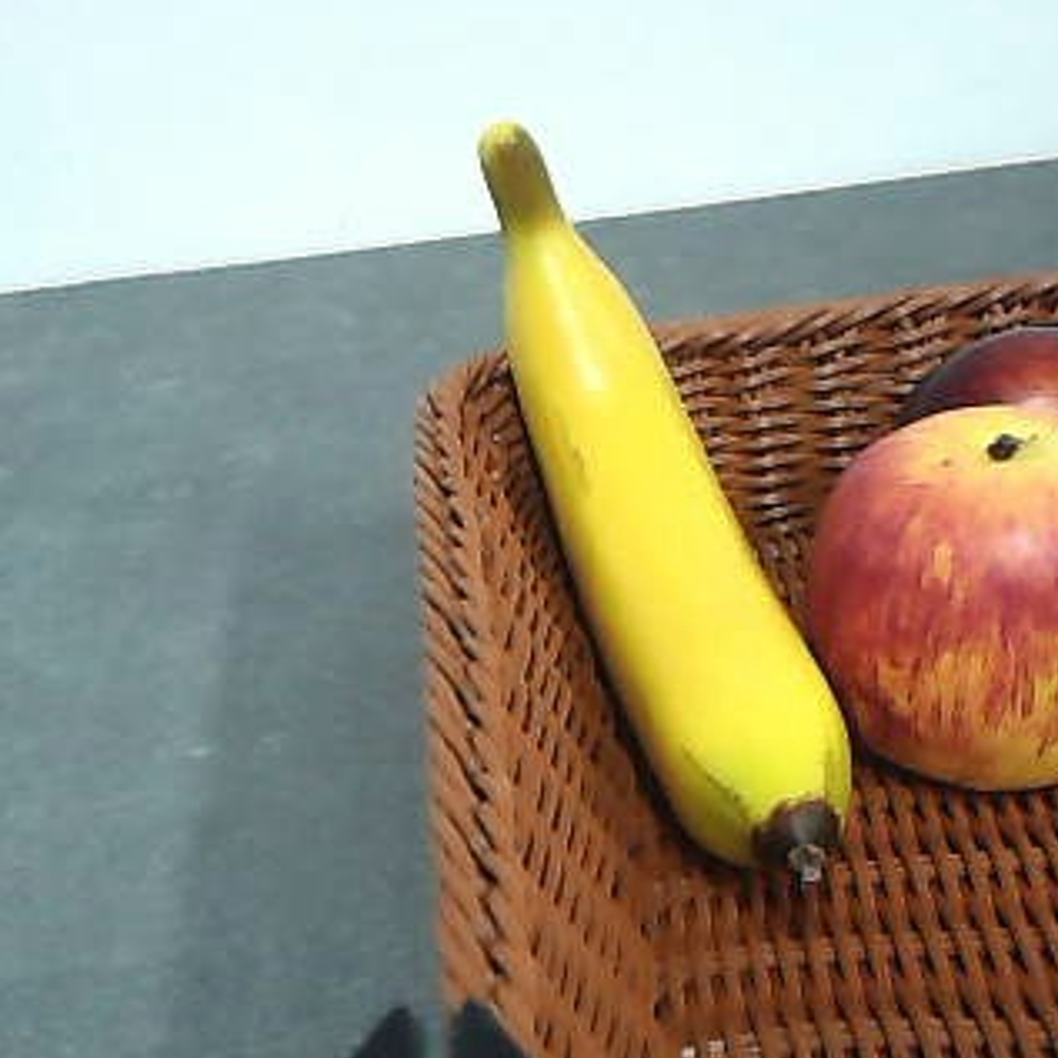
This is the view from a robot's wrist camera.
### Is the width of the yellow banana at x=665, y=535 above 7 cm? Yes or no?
No.

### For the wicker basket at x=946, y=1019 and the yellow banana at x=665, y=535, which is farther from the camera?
The yellow banana.

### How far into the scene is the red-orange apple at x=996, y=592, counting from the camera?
27.7 cm.

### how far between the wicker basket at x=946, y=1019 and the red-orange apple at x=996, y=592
7.7 cm.

